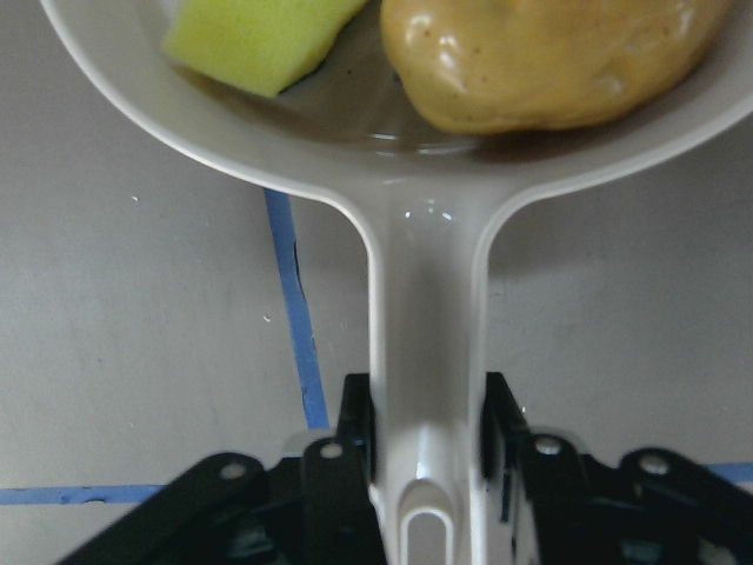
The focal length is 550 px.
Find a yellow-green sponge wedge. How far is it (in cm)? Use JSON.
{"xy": [254, 46], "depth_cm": 16.1}
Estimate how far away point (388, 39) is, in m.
0.15
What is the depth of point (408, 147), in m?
0.18
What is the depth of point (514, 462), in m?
0.12
